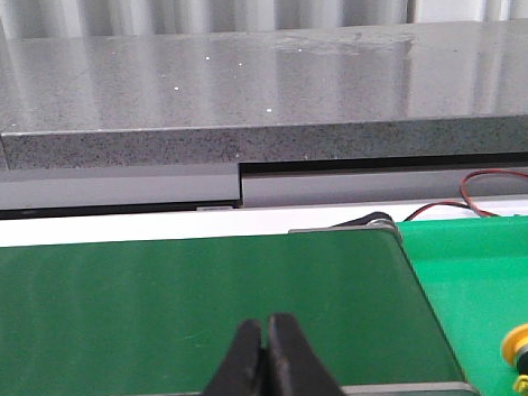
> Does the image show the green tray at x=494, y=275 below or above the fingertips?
Above.
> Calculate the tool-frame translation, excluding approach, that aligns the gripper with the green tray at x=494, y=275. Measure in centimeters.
18 cm right; 14 cm down.
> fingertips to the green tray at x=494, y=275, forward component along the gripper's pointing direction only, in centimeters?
30 cm.
